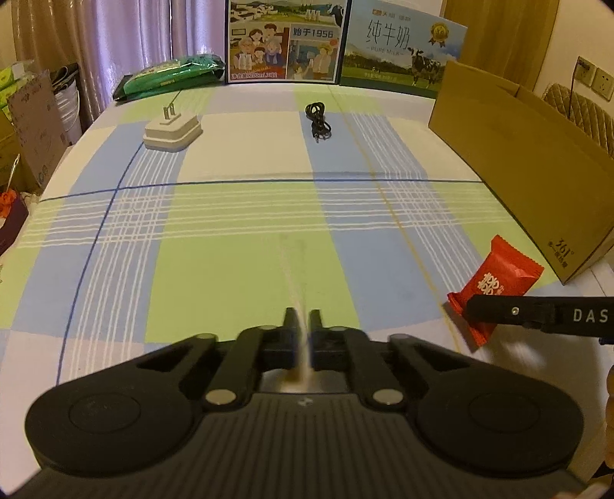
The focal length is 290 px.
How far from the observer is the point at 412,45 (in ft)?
1.470

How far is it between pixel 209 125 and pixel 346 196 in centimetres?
22.2

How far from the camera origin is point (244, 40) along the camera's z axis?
0.411 meters

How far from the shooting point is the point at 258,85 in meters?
0.474

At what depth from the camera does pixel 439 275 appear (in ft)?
0.733

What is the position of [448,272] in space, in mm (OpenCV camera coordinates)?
(124, 23, 226)

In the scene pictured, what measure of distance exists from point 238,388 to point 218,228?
0.189 m

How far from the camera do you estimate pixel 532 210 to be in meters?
0.260

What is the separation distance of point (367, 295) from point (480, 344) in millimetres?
93

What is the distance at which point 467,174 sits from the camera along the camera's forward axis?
1.124 ft

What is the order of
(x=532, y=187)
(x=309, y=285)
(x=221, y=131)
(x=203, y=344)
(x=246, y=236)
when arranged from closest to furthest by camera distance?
(x=203, y=344) < (x=309, y=285) < (x=246, y=236) < (x=532, y=187) < (x=221, y=131)

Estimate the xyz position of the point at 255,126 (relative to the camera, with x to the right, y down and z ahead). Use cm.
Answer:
(-6.8, -16.1, 36.0)

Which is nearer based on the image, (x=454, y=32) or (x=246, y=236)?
(x=246, y=236)

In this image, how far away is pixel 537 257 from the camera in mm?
250

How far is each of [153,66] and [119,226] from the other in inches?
16.16

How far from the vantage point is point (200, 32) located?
1.012 metres

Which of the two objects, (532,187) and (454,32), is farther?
(454,32)

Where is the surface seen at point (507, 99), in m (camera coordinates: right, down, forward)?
(0.249, -0.181, 0.254)

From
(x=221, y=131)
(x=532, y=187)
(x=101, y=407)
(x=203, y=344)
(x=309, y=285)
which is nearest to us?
(x=101, y=407)

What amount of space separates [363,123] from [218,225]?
0.939 feet

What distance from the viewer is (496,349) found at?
17.7 cm

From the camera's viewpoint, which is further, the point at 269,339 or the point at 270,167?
the point at 270,167

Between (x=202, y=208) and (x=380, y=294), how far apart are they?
0.172 metres
